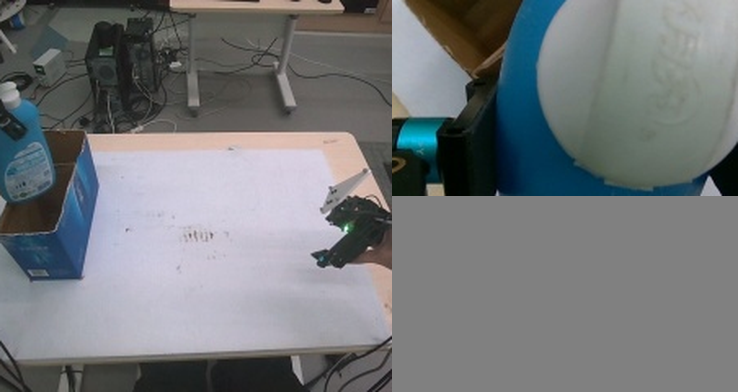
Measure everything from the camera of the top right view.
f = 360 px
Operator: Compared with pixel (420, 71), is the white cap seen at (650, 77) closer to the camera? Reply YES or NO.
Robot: YES
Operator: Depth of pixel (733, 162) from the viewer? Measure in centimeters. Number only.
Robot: 9.2
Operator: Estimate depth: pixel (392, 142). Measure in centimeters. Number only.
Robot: 8.0
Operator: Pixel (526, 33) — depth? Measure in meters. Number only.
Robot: 0.083
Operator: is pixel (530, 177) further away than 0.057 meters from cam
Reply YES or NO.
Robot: YES
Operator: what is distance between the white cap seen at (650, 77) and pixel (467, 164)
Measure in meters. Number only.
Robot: 0.044
